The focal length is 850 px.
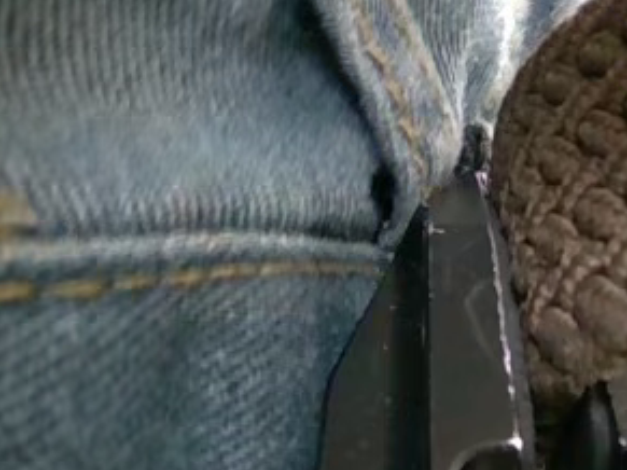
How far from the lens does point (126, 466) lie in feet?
0.244

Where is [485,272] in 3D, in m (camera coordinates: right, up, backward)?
(0.014, -0.003, -0.069)

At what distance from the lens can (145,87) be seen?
0.235ft

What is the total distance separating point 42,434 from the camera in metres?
0.069

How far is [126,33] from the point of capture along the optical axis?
0.070 meters

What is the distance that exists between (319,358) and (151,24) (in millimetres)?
34

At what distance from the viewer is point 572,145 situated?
0.071 m

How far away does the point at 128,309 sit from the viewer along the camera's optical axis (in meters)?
0.070

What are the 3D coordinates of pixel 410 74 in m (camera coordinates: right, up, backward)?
(0.010, 0.017, -0.089)

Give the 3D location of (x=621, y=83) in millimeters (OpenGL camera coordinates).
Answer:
(25, 12, -66)

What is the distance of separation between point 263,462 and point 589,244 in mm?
35

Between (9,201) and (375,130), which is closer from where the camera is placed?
(9,201)

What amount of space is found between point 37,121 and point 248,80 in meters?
0.020

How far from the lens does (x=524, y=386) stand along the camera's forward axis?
0.062m

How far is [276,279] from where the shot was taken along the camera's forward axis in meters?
0.078

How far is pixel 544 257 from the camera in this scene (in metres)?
0.069

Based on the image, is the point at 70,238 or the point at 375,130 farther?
the point at 375,130

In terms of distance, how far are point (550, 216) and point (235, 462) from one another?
0.115 ft

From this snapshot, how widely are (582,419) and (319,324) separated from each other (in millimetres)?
28
